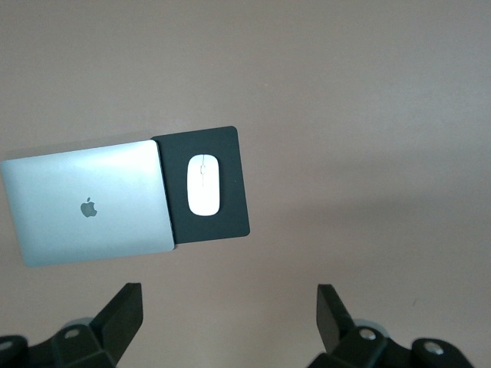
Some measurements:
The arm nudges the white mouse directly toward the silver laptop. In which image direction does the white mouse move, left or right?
left
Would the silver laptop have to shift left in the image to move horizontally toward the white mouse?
no
